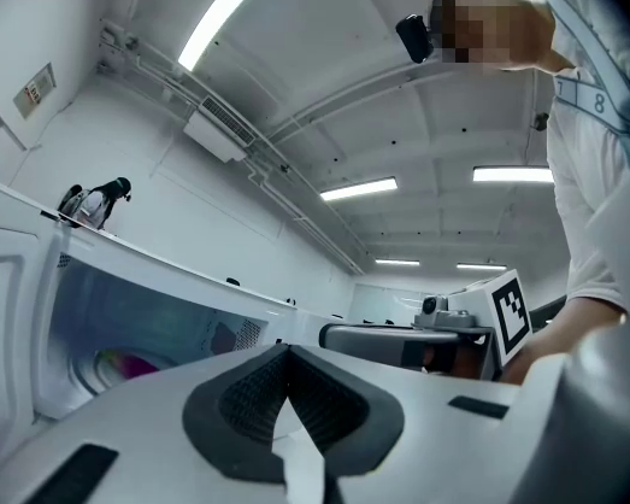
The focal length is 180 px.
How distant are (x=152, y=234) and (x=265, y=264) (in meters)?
2.145

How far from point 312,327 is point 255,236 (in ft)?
11.024

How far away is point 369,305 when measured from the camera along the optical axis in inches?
232.79

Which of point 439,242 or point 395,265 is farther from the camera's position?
point 395,265

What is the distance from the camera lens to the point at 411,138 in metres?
2.433

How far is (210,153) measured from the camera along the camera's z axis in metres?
2.606

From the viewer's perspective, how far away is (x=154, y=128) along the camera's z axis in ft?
5.882

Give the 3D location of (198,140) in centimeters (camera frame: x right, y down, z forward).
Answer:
(-174.2, -176.9, 222.6)

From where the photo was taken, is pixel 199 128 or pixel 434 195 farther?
pixel 434 195

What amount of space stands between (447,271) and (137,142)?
7690mm

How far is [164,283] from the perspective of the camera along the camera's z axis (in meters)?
0.166

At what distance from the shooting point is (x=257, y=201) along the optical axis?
3.442 metres

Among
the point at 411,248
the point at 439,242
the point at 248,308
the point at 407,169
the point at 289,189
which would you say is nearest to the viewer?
the point at 248,308

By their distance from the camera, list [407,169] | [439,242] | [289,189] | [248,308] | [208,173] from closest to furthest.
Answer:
[248,308] < [208,173] < [407,169] < [289,189] < [439,242]

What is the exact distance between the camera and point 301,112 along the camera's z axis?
2209mm

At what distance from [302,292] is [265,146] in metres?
3.380

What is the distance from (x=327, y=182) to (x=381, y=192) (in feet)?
3.866

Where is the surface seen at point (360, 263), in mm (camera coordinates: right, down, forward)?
(1619, 396, 6420)

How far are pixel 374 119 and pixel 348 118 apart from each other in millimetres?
365

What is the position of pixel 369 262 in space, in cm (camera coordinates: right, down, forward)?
(193.5, 35.5, 646.6)

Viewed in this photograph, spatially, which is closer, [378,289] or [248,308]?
[248,308]

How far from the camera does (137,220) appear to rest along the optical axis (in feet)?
5.916

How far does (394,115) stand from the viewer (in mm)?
2164
